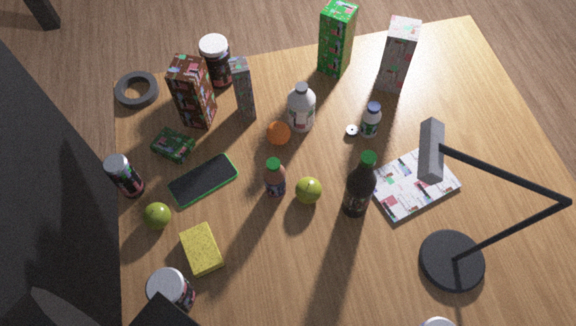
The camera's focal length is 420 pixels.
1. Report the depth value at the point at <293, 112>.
~102.1 cm
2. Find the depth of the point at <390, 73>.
~108.3 cm
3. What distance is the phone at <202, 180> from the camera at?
~101.7 cm
